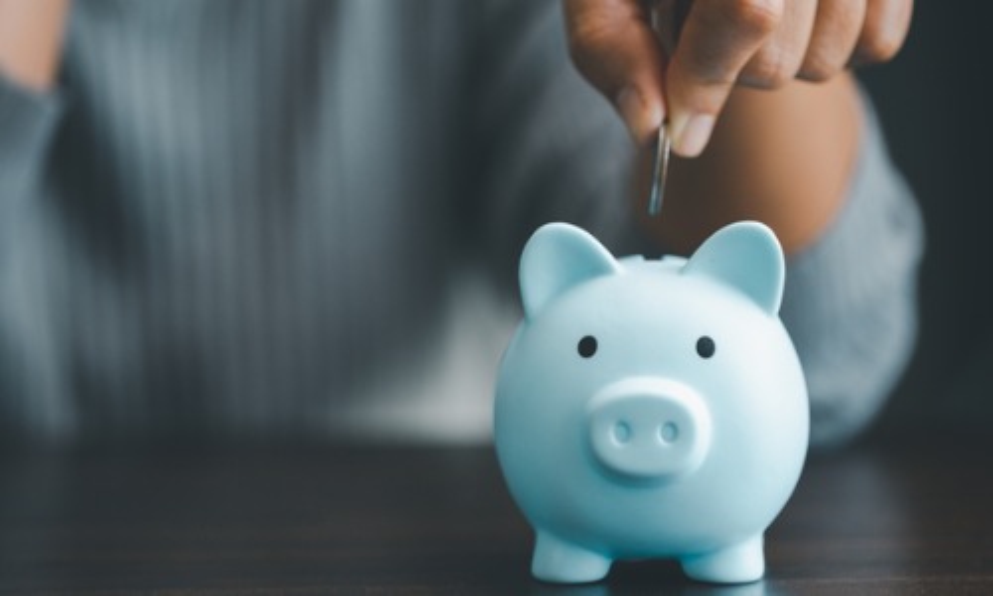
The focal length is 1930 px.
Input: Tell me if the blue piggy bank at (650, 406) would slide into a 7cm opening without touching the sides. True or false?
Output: False.
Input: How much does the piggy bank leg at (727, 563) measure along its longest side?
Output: 2.5cm.
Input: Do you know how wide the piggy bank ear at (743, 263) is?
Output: 2.8cm.
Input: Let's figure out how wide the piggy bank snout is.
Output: 3.7cm.
